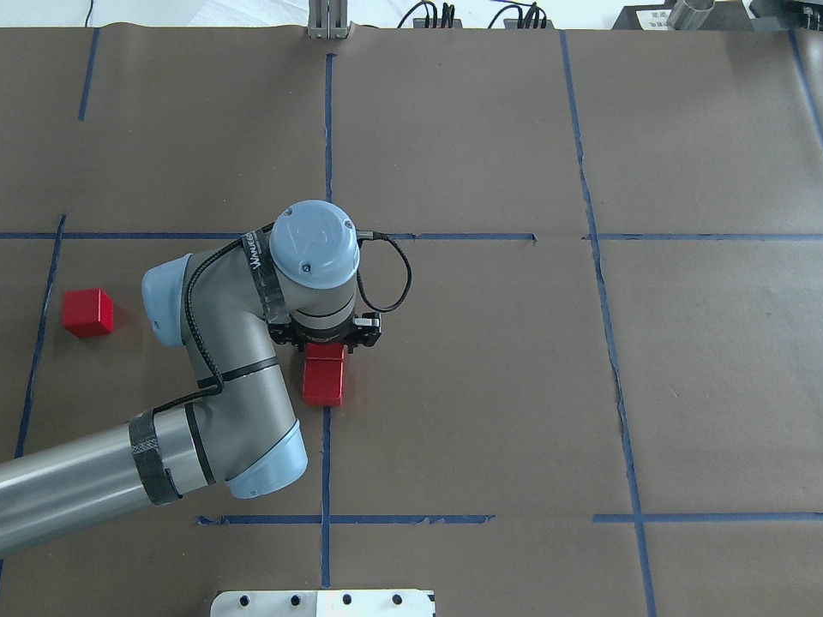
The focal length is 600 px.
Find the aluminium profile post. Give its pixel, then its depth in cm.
(327, 19), 99.3 cm
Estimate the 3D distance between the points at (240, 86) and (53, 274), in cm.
42.1
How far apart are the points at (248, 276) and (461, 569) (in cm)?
46.9
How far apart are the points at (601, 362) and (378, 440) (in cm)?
32.8
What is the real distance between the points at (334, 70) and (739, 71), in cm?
68.8
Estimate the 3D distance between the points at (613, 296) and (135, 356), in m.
0.68
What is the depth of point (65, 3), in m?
1.20
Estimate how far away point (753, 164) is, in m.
0.94
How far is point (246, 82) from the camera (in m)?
0.99
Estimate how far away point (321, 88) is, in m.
0.99
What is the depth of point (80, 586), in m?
0.73
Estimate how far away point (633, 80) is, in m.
1.00
